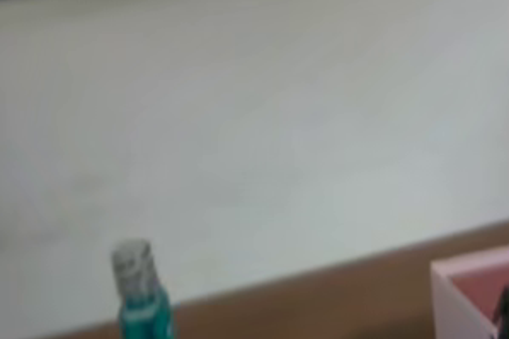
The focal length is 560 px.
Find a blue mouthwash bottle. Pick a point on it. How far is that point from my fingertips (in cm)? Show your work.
Where the fingertips would meet: at (232, 318), depth ≈ 9.5 cm
Blue mouthwash bottle: at (145, 319), depth ≈ 38.6 cm
Ahead = object depth − fingertip depth = 38.6 − 9.5 = 29.1 cm
Right of the fingertips ≈ -6.4 cm
Down from the fingertips ≈ 10.3 cm
Total distance = √(ahead² + right² + down²) = √(29.1² + (-6.4)² + 10.3²) = 31.5 cm
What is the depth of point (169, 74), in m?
0.61
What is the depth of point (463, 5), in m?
0.66
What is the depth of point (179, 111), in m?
0.62
